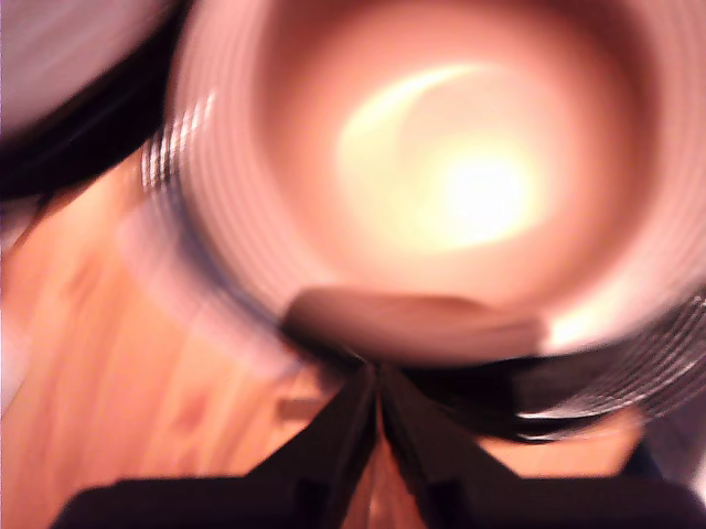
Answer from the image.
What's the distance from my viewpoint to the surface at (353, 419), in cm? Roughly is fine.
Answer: 10
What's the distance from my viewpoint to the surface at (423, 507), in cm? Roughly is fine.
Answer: 8
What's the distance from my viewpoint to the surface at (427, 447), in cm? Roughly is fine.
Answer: 9
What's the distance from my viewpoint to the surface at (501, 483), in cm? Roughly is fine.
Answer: 6
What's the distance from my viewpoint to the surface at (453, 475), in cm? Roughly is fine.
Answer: 8
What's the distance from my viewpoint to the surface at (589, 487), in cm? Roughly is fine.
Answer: 6
